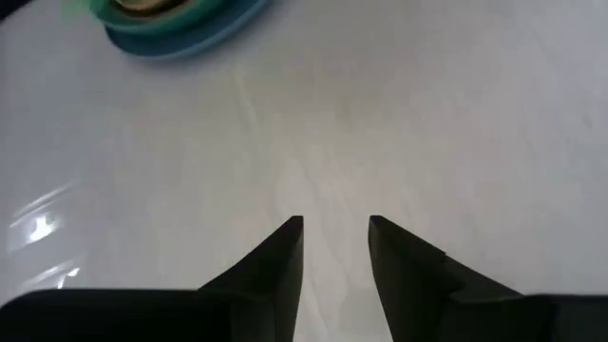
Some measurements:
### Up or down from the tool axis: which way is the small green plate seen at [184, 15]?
Up

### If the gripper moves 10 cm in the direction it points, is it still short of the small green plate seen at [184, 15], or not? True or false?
True

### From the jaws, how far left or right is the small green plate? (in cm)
12.9 cm left

